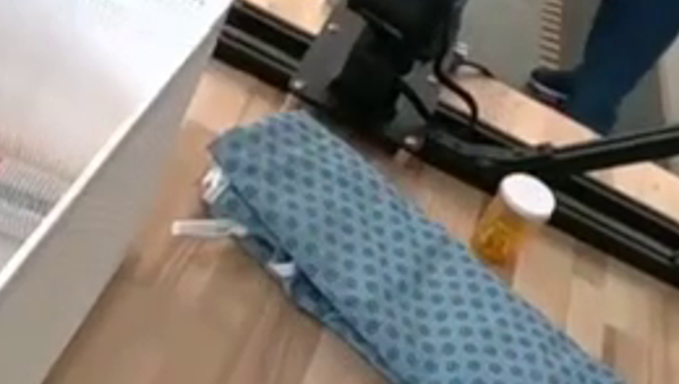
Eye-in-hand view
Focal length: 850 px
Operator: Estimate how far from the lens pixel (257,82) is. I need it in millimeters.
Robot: 775
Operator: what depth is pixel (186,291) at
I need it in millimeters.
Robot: 579
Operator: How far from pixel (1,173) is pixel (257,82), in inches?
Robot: 11.4
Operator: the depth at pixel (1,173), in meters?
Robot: 0.533
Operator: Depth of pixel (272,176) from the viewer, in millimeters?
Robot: 608
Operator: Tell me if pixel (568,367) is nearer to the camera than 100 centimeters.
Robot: yes
